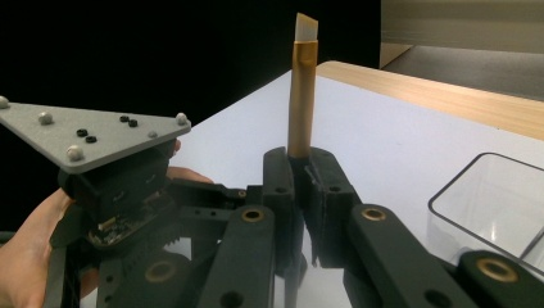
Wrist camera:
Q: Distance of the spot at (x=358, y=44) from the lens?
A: Roughly 47.8 inches.
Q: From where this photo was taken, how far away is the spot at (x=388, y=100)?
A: Estimated at 16.5 inches.
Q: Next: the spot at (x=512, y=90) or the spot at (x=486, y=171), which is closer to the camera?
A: The spot at (x=486, y=171) sits closer.
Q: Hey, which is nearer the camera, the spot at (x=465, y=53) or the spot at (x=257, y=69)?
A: It looks like the spot at (x=257, y=69) is nearer.
